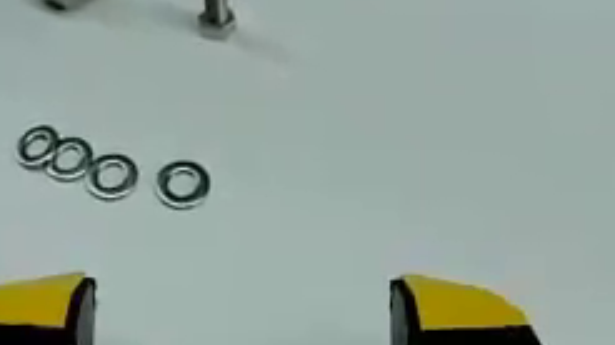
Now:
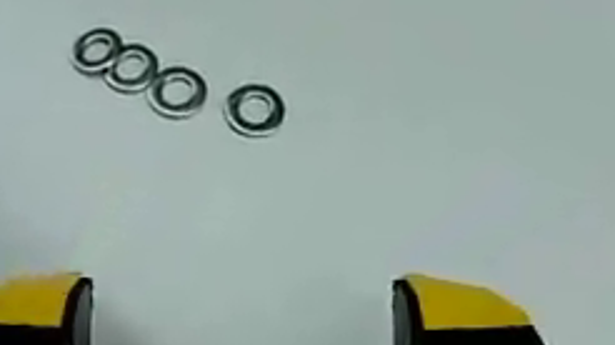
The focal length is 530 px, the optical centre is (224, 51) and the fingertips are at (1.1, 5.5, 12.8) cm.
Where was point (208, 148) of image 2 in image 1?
[144, 223]
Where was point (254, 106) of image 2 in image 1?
[181, 180]
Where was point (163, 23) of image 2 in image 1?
[96, 115]
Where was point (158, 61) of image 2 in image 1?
[93, 150]
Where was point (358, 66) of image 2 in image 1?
[278, 133]
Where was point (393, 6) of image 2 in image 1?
[308, 72]
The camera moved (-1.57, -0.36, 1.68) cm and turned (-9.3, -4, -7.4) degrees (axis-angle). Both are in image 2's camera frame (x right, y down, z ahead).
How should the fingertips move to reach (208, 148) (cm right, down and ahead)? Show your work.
Same point in image 1: (144, 223)
Lens distortion: too large to triangulate
Depth ~ 16.8 cm
Right of the camera = (x - centre x) * depth / focal length = (208 - 224) * 16.8 / 530 = -0.5 cm
Down from the camera = (y - centre y) * depth / focal length = (148 - 51) * 16.8 / 530 = 3.1 cm
From the fingertips = (right, down, depth) - fingertips = (-0.5, 3.1, 16.8) - (1.1, 5.5, 12.8) = (-1.6, -2.4, 4.0) cm
Between the fingers? no
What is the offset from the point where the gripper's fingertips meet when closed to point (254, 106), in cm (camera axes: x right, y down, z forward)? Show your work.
Same point in image 1: (181, 180)
Lens distortion: small
Without the rotation = (181, 180) rotated by (9.3, 4, 7.4) degrees = (208, 87)
Parallax in x = 208 - 254 = -46 px
Pixels from centre = 208 - 224 = -16 px
Depth = (focal length * move right - pixels from centre * move ahead) / parallax = (530 * (-1.57) - (-16) * 1.68) / (-46) = (-832.1 - (-26.88)) / (-46) = -805.22 / (-46) = 17.5 cm
Right of the camera = (x - centre x) * depth / focal length = (254 - 224) * 17.5 / 530 = 1.0 cm
Down from the camera = (y - centre y) * depth / focal length = (106 - 51) * 17.5 / 530 = 1.8 cm
From the fingertips = (right, down, depth) - fingertips = (1.0, 1.8, 17.5) - (1.1, 5.5, 12.8) = (-0.1, -3.7, 4.7) cm
Between the fingers? no
